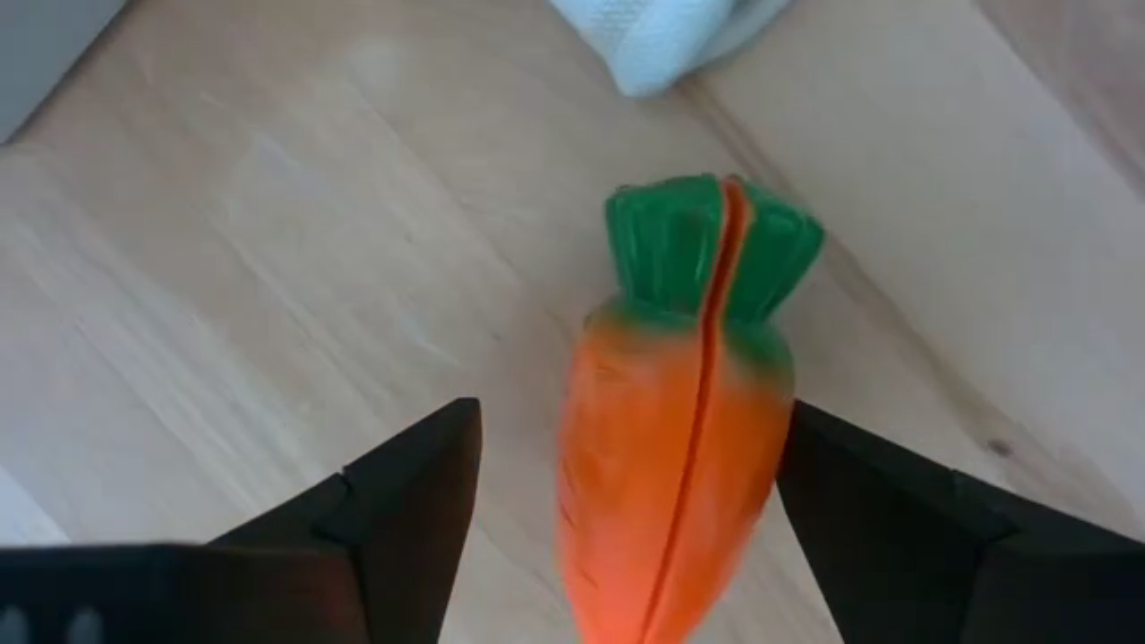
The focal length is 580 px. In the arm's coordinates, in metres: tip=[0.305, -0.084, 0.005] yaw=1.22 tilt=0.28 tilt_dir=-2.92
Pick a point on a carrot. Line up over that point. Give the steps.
Carrot: pixel (677, 408)
Going straight down, the gripper lands at: (630, 428)
Offset right in the image ≈ 0.008 m
Offset up in the image ≈ 0.010 m
Image right, in the arm's axes = (cos(yaw), sin(yaw)) = (cos(1.22), sin(1.22)) = (0.344, 0.939)
Image up, in the arm's axes = (-sin(yaw), cos(yaw)) = (-0.939, 0.344)
Move = offset right × image right + offset up × image up = 0.008 × (0.344, 0.939) + 0.010 × (-0.939, 0.344) = (-0.007, 0.011) m
Goal = tip + move = (0.305, -0.084) + (-0.007, 0.011) = (0.298, -0.073) m
Length of the move = √((-0.007)² + 0.011²) = 0.013 m
Lined up to begin with (within 0.02 m)? 0.013 < 0.02, so yes
